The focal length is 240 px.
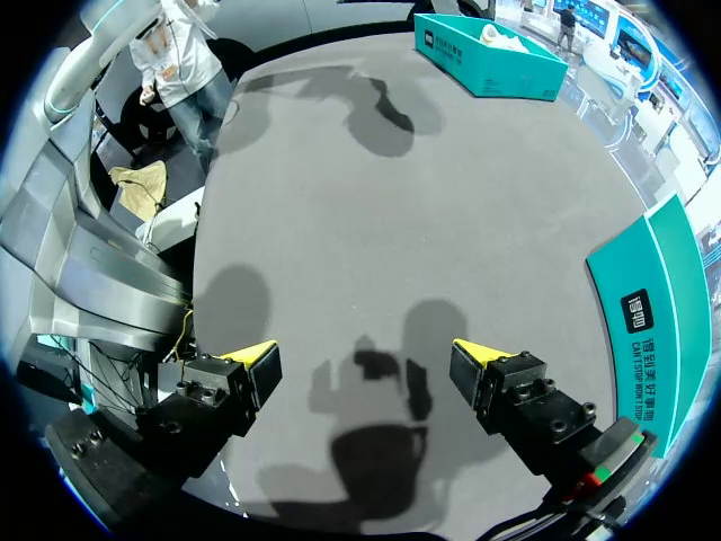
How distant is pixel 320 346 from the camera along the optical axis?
0.870 ft

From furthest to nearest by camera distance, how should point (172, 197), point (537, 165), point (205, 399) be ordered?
point (172, 197), point (537, 165), point (205, 399)

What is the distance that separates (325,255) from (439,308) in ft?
0.52

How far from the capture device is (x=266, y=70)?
619mm

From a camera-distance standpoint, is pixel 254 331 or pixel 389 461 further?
pixel 254 331

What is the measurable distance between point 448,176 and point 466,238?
0.346ft

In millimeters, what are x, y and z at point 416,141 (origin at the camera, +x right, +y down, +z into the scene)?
(86, -201, 364)

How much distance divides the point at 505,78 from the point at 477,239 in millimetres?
421

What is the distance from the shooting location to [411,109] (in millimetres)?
401

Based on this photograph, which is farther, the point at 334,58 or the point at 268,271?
the point at 334,58

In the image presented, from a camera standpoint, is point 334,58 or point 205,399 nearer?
point 205,399

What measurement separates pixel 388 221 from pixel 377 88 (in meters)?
0.37

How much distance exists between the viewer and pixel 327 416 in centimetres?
23.2

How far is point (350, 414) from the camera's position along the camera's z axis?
231 millimetres

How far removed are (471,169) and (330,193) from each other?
0.731ft

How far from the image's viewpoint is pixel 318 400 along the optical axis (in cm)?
24.1

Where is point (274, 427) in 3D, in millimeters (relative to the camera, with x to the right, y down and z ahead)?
(-115, 212, 230)

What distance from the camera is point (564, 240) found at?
0.876 ft

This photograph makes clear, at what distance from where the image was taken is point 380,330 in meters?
0.26

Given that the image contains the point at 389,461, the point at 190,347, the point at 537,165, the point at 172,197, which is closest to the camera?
the point at 389,461

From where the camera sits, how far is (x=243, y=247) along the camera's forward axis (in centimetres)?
33.0

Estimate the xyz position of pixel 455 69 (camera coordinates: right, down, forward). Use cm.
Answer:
(22.0, -46.4, 41.2)

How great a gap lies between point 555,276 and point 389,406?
27.6 centimetres
